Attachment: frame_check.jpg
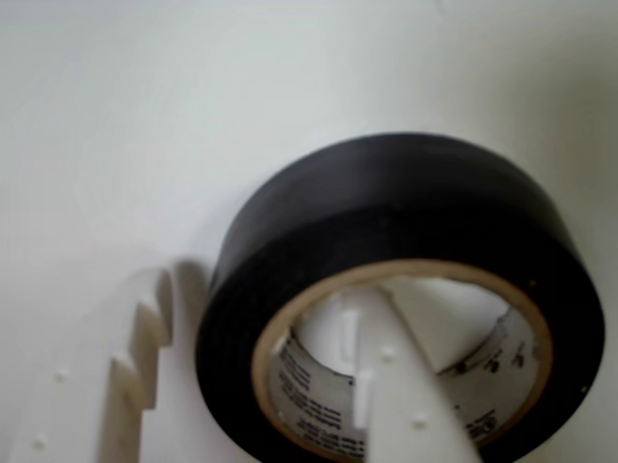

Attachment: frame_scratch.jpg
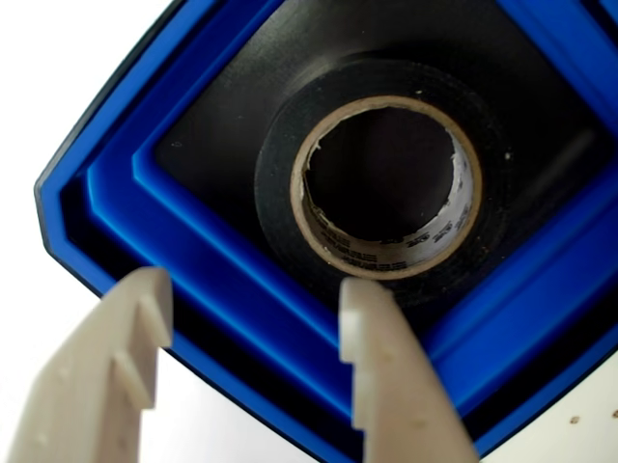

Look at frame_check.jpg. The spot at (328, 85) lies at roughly 3.8 inches from the camera.
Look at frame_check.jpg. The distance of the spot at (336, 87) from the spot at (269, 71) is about 1.1 inches.
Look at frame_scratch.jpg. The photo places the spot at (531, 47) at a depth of 4.4 inches.
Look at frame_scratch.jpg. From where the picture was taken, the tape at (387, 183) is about 5.2 inches away.
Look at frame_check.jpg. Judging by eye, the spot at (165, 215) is 4.3 inches from the camera.
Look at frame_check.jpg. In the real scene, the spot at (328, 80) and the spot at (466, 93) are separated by 2.2 inches, point to point.
